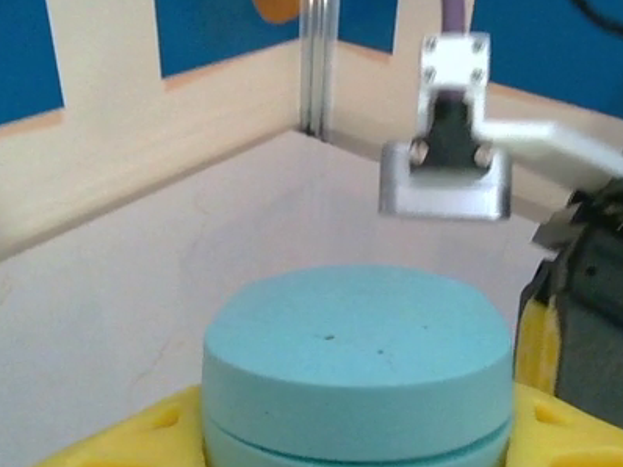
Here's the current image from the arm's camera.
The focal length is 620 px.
How far off is the surface at (x=567, y=359) from whoever took this picture?
Maybe 16.1 cm.

What's the camera depth reading for the surface at (x=506, y=265)?
About 65.0 cm from the camera.

Which one is closer up, the surface at (x=334, y=434) or the surface at (x=576, y=159)?
Pretty sure it's the surface at (x=334, y=434).

Is the surface at (x=171, y=82) in front of the surface at (x=205, y=408), as seen from the camera? Reply YES or NO.
NO

